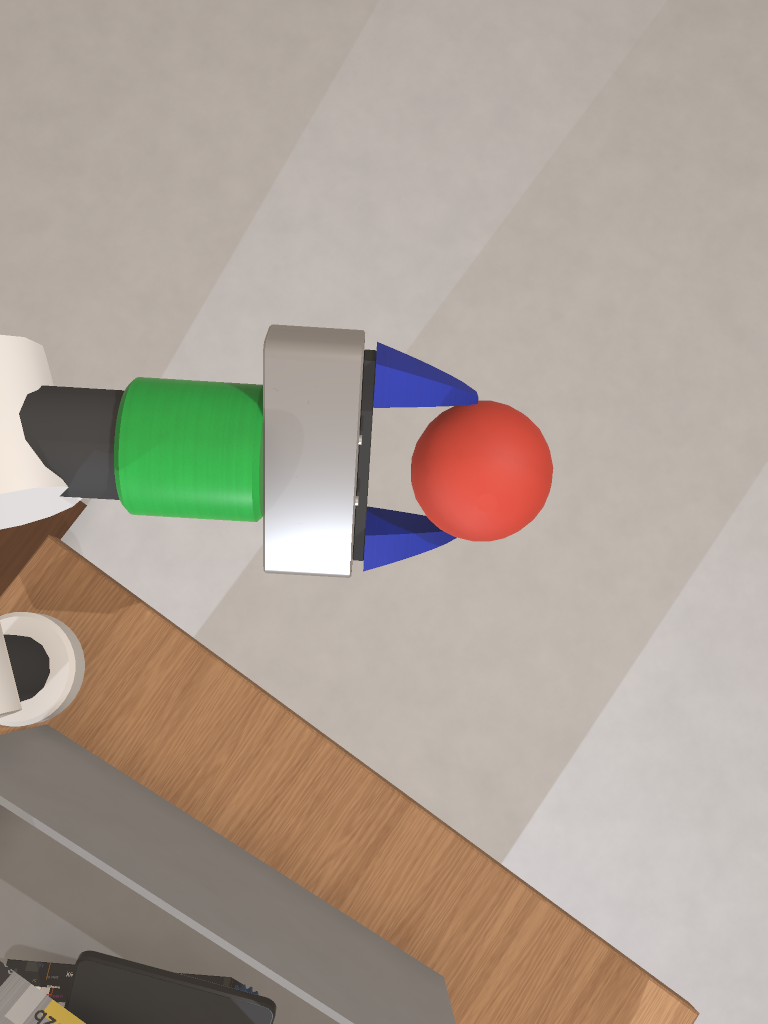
Where along the depth axis is point 86,72, counting from the camera?
A: 5.4 ft B: 8.1 ft C: 12.1 ft
Answer: A
Where along the depth axis is point 297,848, counting from the camera?
A: 2.6 ft B: 4.8 ft C: 1.4 ft D: 0.8 ft
Answer: A
Where along the depth axis is point 701,30, counting from the camera?
A: 10.2 ft B: 18.6 ft C: 5.6 ft D: 3.1 ft
Answer: C
Where along the depth axis is point 646,912, counting from the camera?
A: 7.0 ft B: 4.8 ft
Answer: B
Where along the depth axis is point 84,979, counting from the camera?
A: 1.1 ft B: 2.1 ft C: 4.2 ft
Answer: B
Where along the depth axis is point 476,381, counting from the camera?
A: 2.4 ft B: 11.3 ft C: 5.2 ft
Answer: C
Work out how far point 300,1000 is from the camera's viewpoint.
A: 2.5 ft B: 1.5 ft C: 4.3 ft D: 7.3 ft
Answer: A
